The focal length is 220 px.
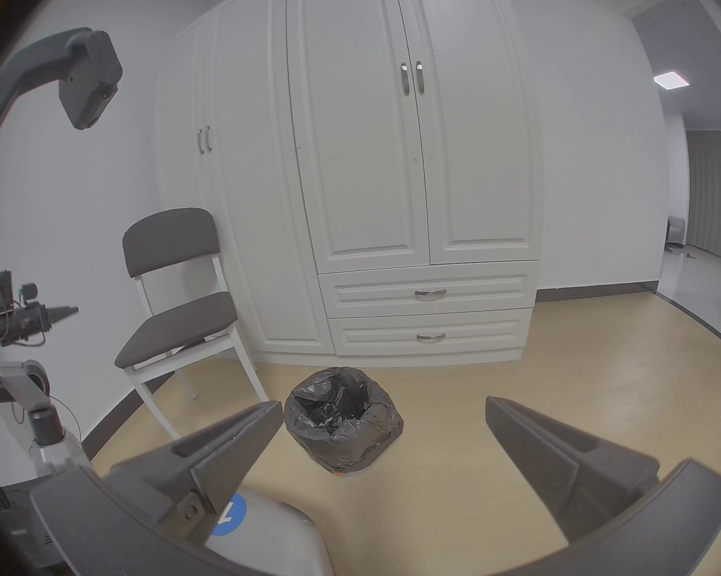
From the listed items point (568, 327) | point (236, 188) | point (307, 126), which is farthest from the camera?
point (568, 327)

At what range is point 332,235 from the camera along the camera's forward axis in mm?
735

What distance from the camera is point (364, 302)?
803mm

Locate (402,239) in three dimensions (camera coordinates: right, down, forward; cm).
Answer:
(13.4, -15.7, 69.3)

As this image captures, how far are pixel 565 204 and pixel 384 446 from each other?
1.532m

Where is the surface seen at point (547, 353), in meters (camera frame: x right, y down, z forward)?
(0.832, 0.293, 0.754)

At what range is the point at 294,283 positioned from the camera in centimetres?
83.4

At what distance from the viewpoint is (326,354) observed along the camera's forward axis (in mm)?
942

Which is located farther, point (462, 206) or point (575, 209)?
point (575, 209)

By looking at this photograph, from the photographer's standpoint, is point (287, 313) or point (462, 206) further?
point (287, 313)

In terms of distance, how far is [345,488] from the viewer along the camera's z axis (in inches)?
18.11

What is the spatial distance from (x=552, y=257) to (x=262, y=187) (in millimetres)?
1576

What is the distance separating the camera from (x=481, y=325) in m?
0.741

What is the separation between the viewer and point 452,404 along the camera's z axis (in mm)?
662

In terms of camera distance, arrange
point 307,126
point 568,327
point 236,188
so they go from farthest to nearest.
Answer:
point 568,327 → point 236,188 → point 307,126

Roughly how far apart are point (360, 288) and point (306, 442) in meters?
0.515

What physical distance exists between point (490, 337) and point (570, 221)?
0.993 m

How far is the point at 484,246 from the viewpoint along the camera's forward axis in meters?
0.643

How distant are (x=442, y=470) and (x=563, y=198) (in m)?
1.494

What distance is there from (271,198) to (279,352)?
675 mm

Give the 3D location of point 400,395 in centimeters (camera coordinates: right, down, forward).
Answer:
(14.4, 39.8, 75.0)

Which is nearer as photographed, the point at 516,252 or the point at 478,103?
the point at 478,103

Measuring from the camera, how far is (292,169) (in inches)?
26.51
